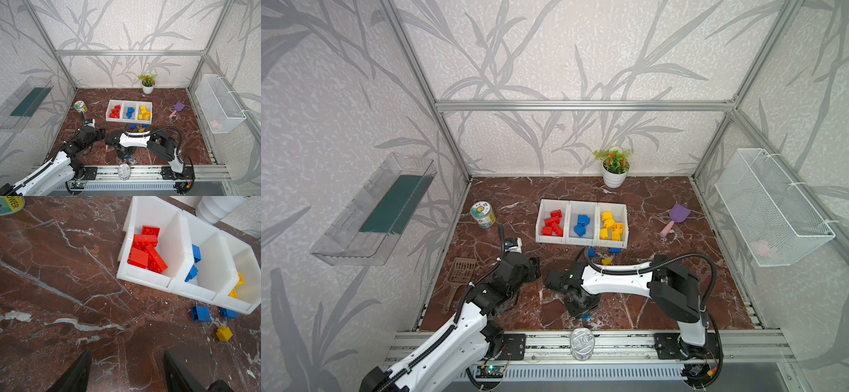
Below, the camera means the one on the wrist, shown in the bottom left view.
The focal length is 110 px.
Give your best guess for how wide the small yellow lego at [224, 333] is. -> about 3.5 cm
I'd like the distance from the camera to the small yellow lego at [224, 333]. -> about 25.7 cm
